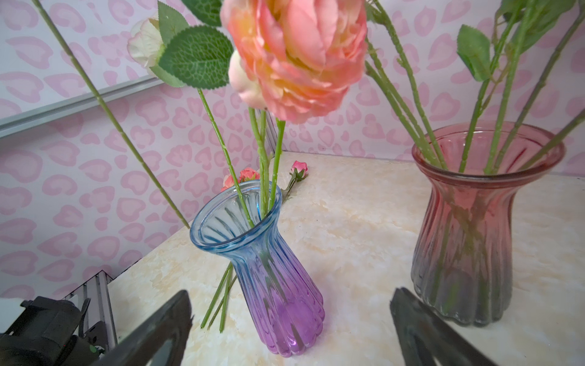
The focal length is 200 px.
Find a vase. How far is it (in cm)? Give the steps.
Location: (283, 298)
Edge pixels: (220, 193), (319, 334)
Size in pixels = √((319 - 220)² + (334 - 193)²) = 172 px
True size ≈ 22.5 cm
Depth = focal length · true size / size in pixels = 200 · 22.5 / 172 = 26.2 cm
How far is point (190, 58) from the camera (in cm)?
10.9
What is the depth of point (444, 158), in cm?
21.8
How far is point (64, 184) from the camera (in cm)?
52.6
